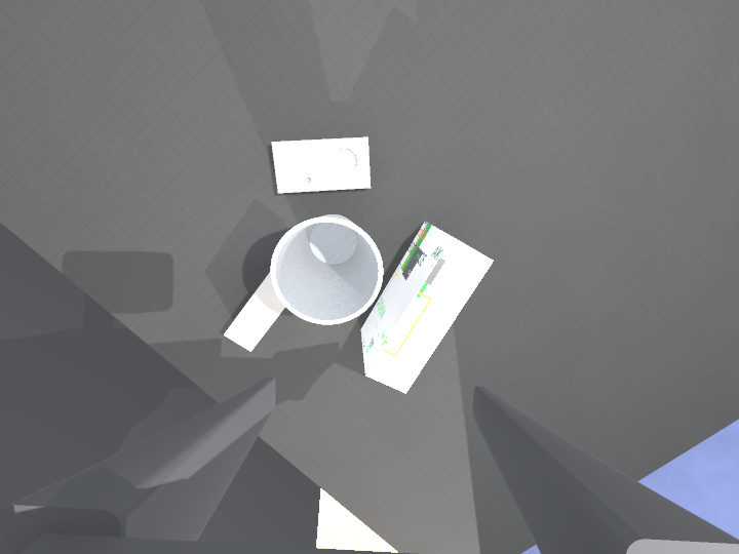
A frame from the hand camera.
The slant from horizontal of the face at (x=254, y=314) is 0°.
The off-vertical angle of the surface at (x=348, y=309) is 6°.
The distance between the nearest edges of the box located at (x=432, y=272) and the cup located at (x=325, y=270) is 3 cm.
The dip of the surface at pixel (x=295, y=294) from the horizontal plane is 84°.
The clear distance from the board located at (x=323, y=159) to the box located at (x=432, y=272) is 6 cm.
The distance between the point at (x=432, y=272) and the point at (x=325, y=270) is 10 cm.
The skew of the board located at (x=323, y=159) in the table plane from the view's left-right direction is 3°.
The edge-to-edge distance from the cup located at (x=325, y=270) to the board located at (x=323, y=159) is 2 cm.
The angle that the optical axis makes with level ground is 73°.
